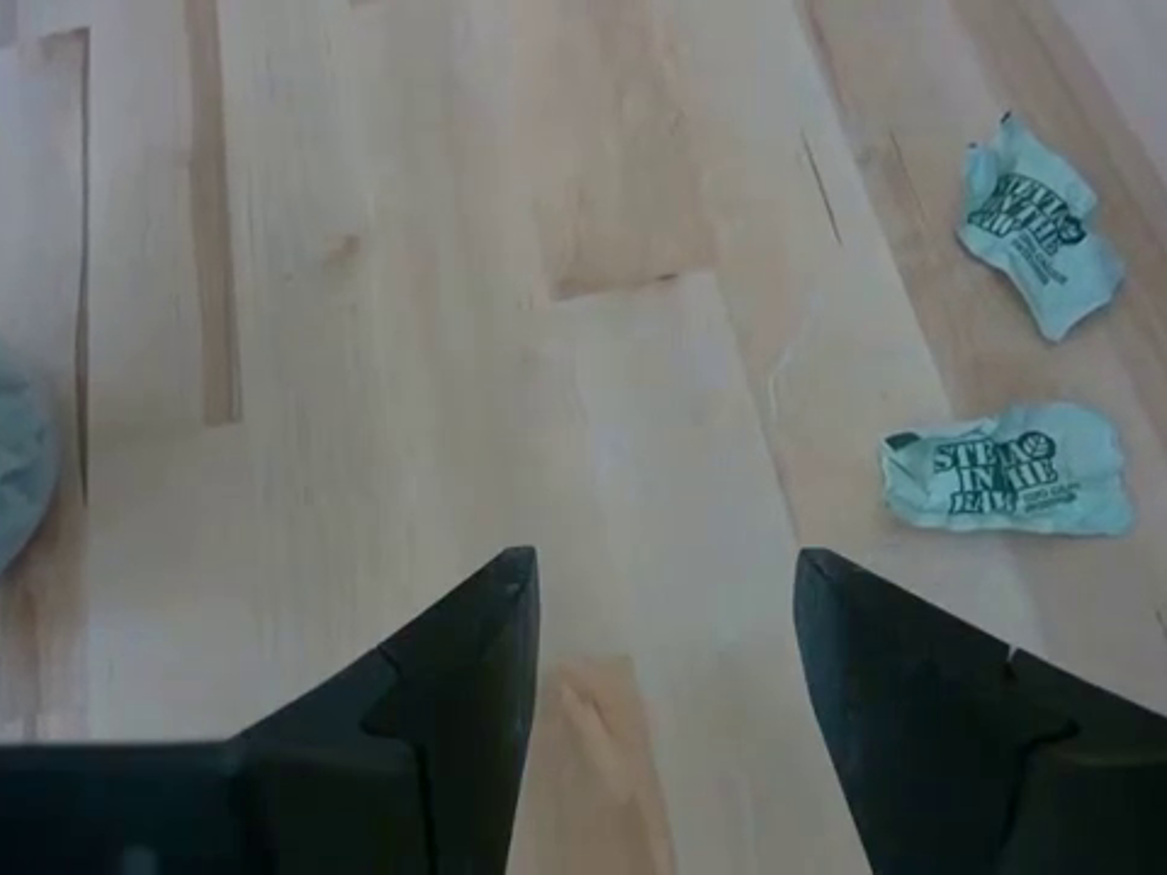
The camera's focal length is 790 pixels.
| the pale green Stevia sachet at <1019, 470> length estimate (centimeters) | 6 |
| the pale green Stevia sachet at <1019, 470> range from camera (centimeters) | 18 |
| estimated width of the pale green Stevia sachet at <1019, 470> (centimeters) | 3 |
